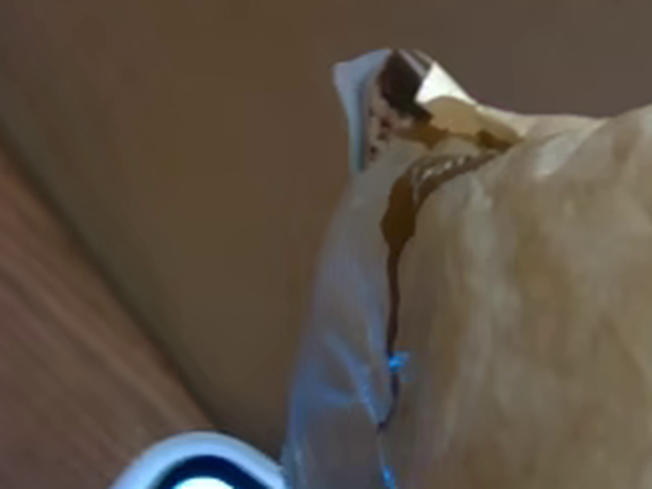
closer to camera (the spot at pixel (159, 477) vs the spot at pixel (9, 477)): the spot at pixel (159, 477)
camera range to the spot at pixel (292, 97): 29.1 cm
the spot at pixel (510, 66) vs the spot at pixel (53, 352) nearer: the spot at pixel (510, 66)
